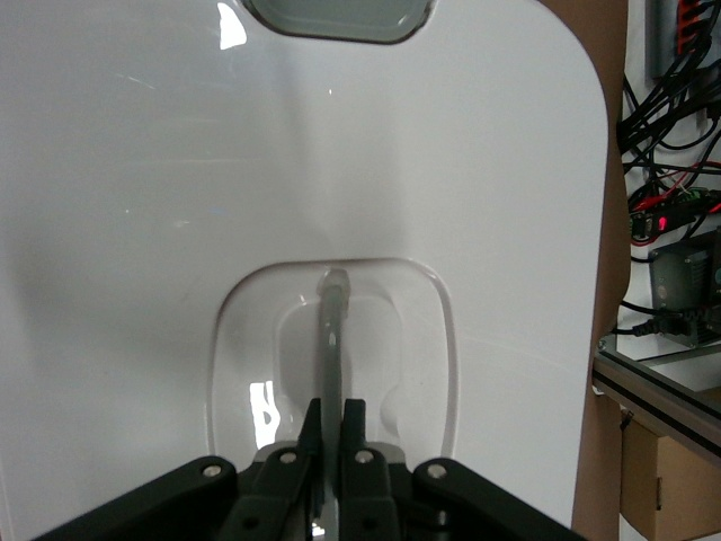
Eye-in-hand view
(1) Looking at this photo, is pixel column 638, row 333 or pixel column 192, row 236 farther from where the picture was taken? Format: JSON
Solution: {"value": "pixel column 638, row 333"}
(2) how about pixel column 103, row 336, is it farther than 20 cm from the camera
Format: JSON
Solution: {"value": false}
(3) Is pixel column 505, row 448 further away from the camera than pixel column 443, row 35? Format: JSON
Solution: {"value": true}
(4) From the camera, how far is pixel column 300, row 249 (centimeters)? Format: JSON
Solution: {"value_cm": 17.9}
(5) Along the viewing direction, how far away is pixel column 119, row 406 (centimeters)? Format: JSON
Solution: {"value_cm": 17.1}
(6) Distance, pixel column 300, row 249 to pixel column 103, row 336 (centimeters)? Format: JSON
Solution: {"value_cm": 8.2}
